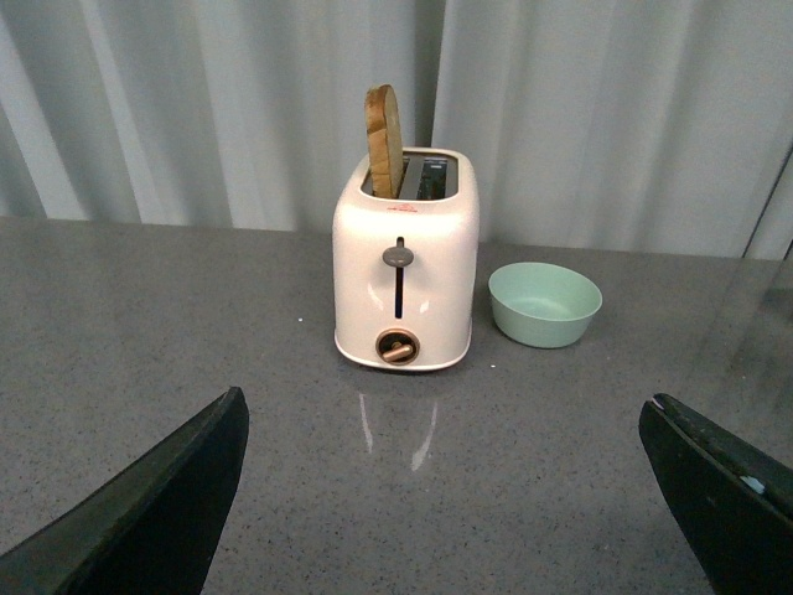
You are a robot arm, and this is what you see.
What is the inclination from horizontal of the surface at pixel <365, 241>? 79°
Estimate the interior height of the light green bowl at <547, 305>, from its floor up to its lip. 4.2 centimetres
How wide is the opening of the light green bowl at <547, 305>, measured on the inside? 11.3 centimetres
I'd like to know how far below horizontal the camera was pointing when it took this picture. 31°
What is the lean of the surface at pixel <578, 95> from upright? 3°
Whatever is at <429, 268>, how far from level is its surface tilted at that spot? 89°
